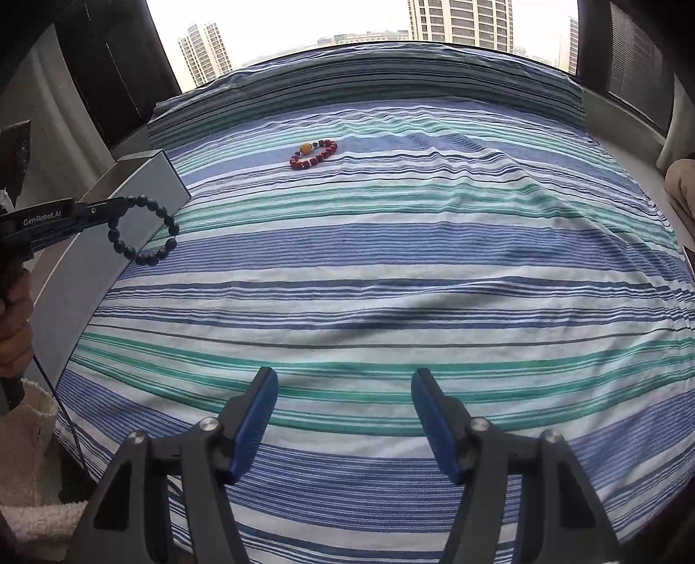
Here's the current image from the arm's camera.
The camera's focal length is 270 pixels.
the depth at the surface at (x=465, y=385)? Roughly is fine.
=> Depth: 16 cm.
Estimate how far from the lens the surface at (x=148, y=443) is. Roughly is fine.
=> That's 6 cm.
Give me the depth of the surface at (x=406, y=351). Roughly is fine.
=> I'd say 18 cm.
Let me know the depth of the surface at (x=253, y=273). Roughly is fine.
=> Approximately 24 cm.
